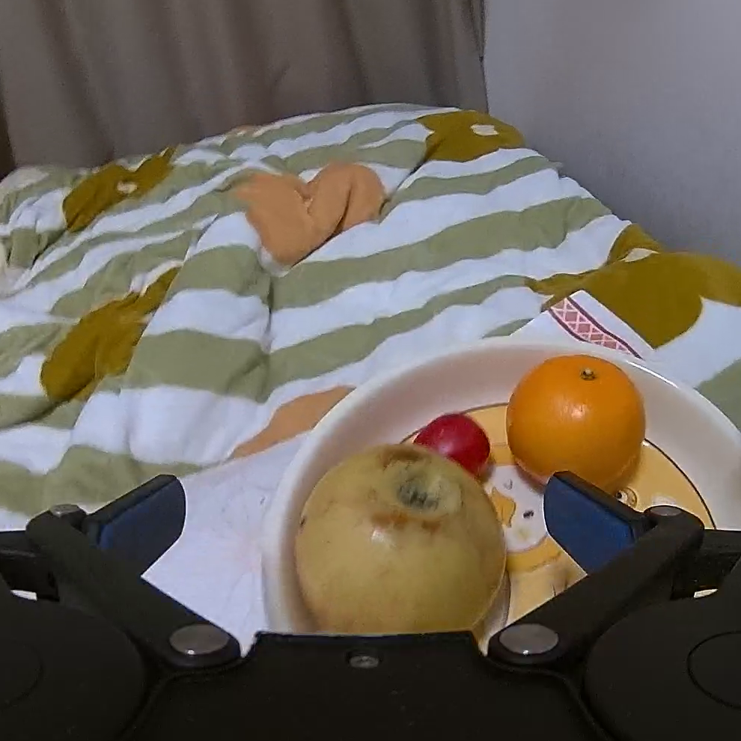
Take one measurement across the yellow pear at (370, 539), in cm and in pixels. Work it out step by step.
Real size ≈ 6.7 cm
Opposite edges: (294, 541), (503, 536)
Size in pixels = √((503 − 294)² + (541 − 536)²) = 209 px
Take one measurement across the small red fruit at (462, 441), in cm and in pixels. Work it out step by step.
Real size ≈ 3.0 cm
Opposite edges: (429, 423), (490, 457)
Size in pixels = √((490 − 429)² + (457 − 423)²) = 70 px
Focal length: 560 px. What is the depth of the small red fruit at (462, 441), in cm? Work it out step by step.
Depth = focal length × real size / size in pixels = 560 × 3.0 / 70 = 24.0 cm
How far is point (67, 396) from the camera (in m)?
0.57
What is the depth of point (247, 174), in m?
0.83
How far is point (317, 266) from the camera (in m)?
0.71
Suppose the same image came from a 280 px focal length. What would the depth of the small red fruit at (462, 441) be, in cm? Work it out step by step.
Depth = focal length × real size / size in pixels = 280 × 3.0 / 70 = 12.0 cm
